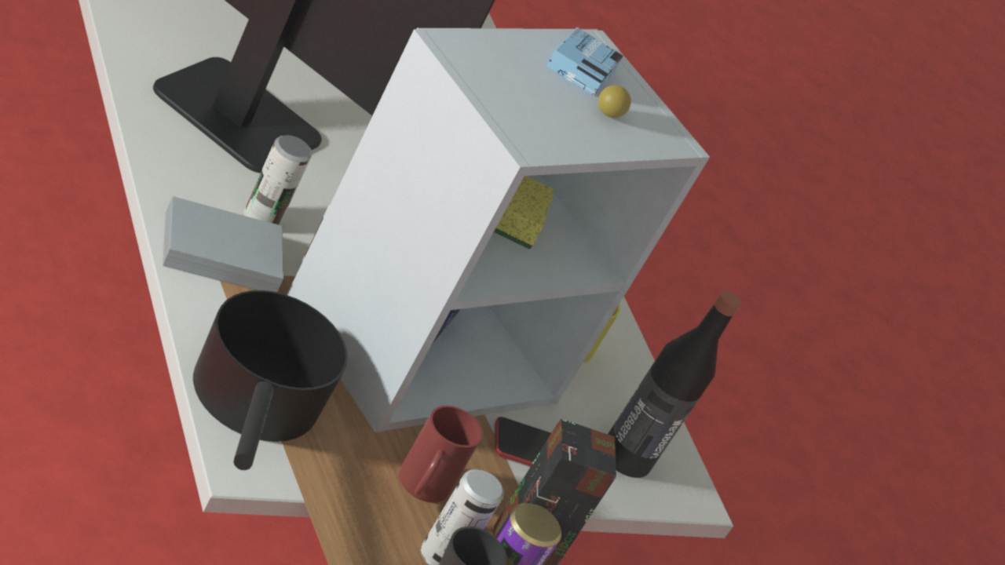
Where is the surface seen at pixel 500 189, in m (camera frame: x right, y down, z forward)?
(-0.002, -0.107, 2.230)

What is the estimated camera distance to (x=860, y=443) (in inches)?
159.07

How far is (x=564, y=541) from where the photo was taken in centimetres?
233.6

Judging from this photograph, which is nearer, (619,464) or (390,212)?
(390,212)

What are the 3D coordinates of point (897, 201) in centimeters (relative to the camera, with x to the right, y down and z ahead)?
(99.5, -20.5, 490.0)

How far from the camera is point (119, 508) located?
305.6cm

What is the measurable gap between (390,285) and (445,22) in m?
0.403

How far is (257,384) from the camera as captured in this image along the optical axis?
7.530 feet

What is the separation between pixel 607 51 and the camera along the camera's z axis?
2437 millimetres

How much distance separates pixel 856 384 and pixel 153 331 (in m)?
1.600

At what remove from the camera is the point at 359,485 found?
7.782 ft

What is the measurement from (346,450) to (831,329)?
6.985 ft

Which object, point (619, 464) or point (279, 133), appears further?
point (279, 133)

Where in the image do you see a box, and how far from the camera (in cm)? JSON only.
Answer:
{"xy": [567, 480], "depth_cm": 227.3}

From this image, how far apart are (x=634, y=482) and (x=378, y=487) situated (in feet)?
1.286

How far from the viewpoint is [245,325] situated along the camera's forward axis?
244.4cm

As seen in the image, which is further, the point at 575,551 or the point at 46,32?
the point at 46,32

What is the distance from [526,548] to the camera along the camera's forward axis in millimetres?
2251

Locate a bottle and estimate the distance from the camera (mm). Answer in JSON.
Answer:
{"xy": [670, 391], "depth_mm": 2512}
